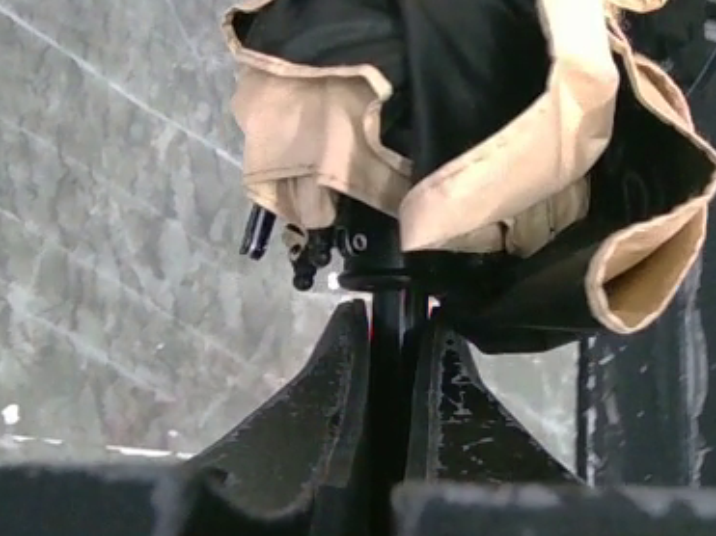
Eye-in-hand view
Pixel (x=126, y=292) lies at roughly 0.362 meters from the camera.
Subtracting the depth of pixel (x=626, y=297) from that of pixel (x=275, y=386) gives 0.247 meters.
distance from pixel (x=128, y=184) to pixel (x=404, y=54) is roughly 0.282 meters
Of pixel (x=286, y=87) and pixel (x=201, y=272), the one farther from the camera is pixel (x=201, y=272).
The distance of pixel (x=626, y=297) from pixel (x=286, y=87) is about 0.060 meters.
